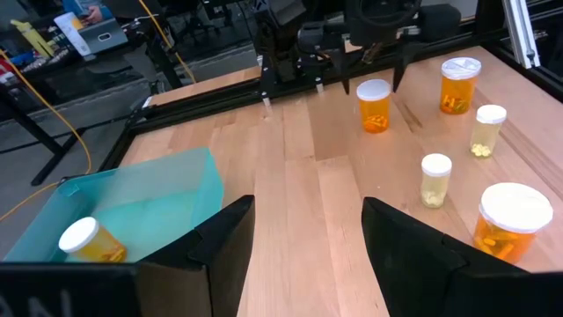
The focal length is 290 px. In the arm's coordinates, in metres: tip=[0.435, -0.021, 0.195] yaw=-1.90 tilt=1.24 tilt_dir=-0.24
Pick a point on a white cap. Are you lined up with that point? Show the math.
White cap: at (515, 207)
Where the gripper would land if lowered straight down: below the image
Offset right in the image ≈ 0.145 m
Offset up in the image ≈ 0.078 m
Image right, in the arm's axes = (cos(yaw), sin(yaw)) = (cos(-1.90), sin(-1.90)) = (-0.323, -0.946)
Image up, in the arm's axes = (-sin(yaw), cos(yaw)) = (0.946, -0.323)
Move = offset right * image right + offset up * image up = 0.145 * (-0.323, -0.946) + 0.078 * (0.946, -0.323) = (0.027, -0.162) m
Target = tip + move = (0.435, -0.021) + (0.027, -0.162) = (0.462, -0.183) m
Distance to move = sqrt(0.027^2 + (-0.162)^2) = 0.164 m
Lined up (within 0.02 m)? 0.164 >= 0.02, so no
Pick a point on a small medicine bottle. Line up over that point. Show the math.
Small medicine bottle: at (436, 162)
Where the gripper would land if lowered straight down: below the image
Offset right in the image ≈ 0.111 m
Offset up in the image ≈ 0.146 m
Image right, in the arm's axes = (cos(yaw), sin(yaw)) = (cos(-1.90), sin(-1.90)) = (-0.323, -0.946)
Image up, in the arm's axes = (-sin(yaw), cos(yaw)) = (0.946, -0.323)
Move = offset right * image right + offset up * image up = 0.111 * (-0.323, -0.946) + 0.146 * (0.946, -0.323) = (0.102, -0.152) m
Target = tip + move = (0.435, -0.021) + (0.102, -0.152) = (0.537, -0.173) m
Distance to move = sqrt(0.102^2 + (-0.152)^2) = 0.183 m
Lined up before the move (within 0.02 m)? 0.183 >= 0.02, so no
